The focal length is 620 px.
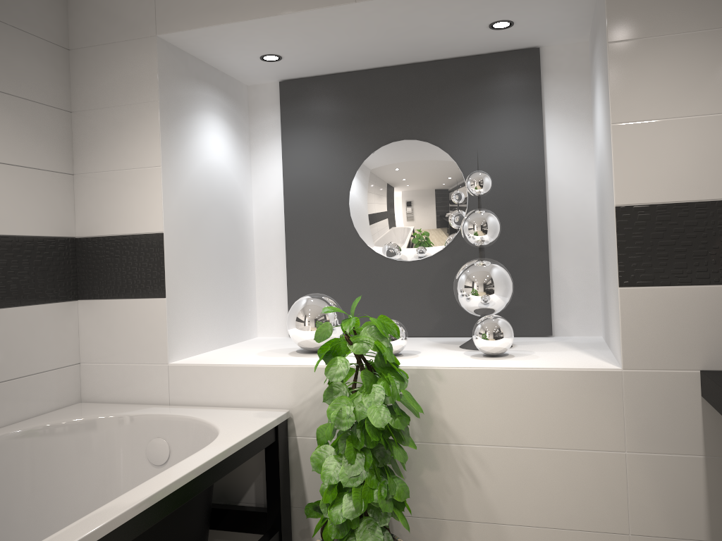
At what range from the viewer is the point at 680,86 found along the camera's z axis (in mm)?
2077

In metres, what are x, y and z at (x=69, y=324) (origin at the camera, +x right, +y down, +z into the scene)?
(-1.27, 0.32, 2.72)

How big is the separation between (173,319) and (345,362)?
3.27ft

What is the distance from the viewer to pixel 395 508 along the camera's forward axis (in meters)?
2.06

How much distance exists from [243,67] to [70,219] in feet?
3.67

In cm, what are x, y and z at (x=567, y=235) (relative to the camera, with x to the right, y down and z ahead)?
(99, -7, 298)

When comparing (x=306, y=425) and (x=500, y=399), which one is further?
(x=306, y=425)

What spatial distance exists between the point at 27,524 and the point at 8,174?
1.32m

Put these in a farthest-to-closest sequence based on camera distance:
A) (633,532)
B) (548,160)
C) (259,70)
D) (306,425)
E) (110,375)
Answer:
1. (259,70)
2. (548,160)
3. (110,375)
4. (306,425)
5. (633,532)

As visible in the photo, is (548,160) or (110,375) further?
(548,160)

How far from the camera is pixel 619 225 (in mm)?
2131

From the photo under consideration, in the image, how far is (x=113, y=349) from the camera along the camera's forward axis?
2720mm

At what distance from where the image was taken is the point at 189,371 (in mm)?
2614

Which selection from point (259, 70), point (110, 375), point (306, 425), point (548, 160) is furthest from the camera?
point (259, 70)

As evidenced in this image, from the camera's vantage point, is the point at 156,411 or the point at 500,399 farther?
the point at 156,411

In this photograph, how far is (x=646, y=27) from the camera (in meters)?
2.11

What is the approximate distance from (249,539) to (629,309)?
1722 millimetres

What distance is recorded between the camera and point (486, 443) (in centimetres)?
226

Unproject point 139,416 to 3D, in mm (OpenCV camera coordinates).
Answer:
(-887, 668, 2501)

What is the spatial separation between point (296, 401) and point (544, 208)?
1481 millimetres

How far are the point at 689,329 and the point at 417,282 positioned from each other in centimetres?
136

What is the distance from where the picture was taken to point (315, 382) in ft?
8.04

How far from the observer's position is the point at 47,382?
259 cm
